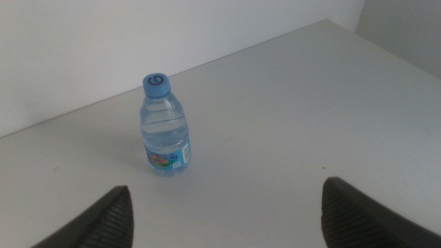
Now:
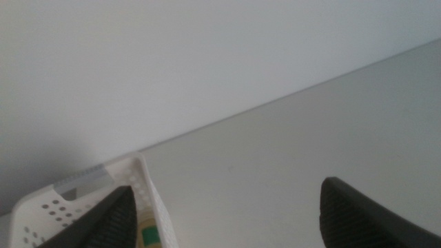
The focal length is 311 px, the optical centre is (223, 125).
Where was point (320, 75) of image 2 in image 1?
[155, 65]
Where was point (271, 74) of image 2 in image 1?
[99, 61]
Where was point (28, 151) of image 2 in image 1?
out of view
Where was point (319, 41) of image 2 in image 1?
[147, 29]
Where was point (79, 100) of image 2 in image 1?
out of view
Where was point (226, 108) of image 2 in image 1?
[48, 101]
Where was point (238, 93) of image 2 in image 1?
[61, 83]
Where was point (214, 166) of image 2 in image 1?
[32, 167]
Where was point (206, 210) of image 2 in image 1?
[15, 219]
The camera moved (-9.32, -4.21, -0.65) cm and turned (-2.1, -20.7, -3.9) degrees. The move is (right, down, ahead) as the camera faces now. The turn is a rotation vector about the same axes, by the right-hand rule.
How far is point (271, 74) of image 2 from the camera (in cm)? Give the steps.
In image 1: (99, 61)
Lens distortion: small
With the camera's turn undone = (99, 61) rotated by (2.1, 20.7, 3.9) degrees = (221, 50)
Disparity in x = 221 - 271 = -50 px
Pixels from centre = 221 - 223 = -2 px
Depth = (focal length * move right - pixels from centre * move ahead) / disparity = (311 * (-9.32) - (-2) * (-0.65)) / (-50) = (-2898.52 - 1.3) / (-50) = -2899.82 / (-50) = 58.0 cm
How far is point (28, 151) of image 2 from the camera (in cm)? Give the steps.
In image 1: out of view, so can't triangulate
Estimated depth: about 54.3 cm
